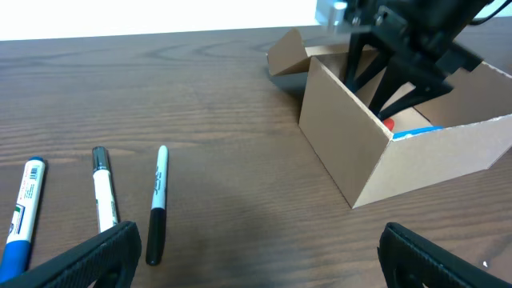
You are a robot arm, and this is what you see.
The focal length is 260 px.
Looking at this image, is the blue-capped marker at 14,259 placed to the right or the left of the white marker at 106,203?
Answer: left
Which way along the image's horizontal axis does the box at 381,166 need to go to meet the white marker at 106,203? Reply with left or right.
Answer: left
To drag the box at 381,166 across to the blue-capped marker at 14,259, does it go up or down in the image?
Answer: down
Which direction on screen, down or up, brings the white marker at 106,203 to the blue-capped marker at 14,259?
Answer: down
